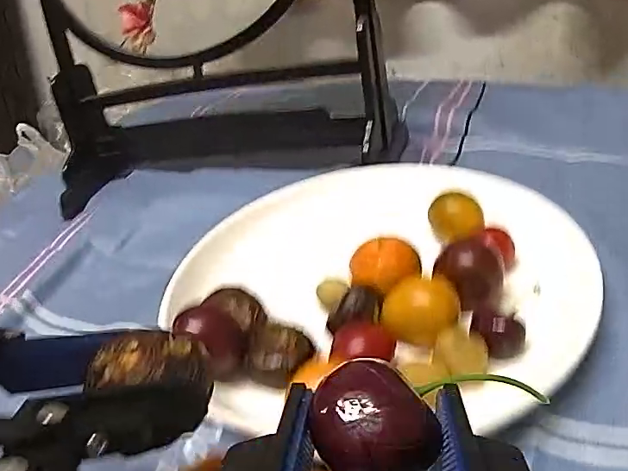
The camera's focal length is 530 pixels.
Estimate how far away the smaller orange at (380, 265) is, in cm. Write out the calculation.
True size ≈ 4.1 cm
Endpoints: (352, 283), (411, 246)
Apparent size = √((411 − 352)² + (283 − 246)²) = 70 px
Distance = focal length × true size ÷ apparent size = 530 × 4.1 ÷ 70 = 31.0 cm
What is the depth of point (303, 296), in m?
0.339
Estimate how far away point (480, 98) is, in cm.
58.5
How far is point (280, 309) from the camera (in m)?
0.331
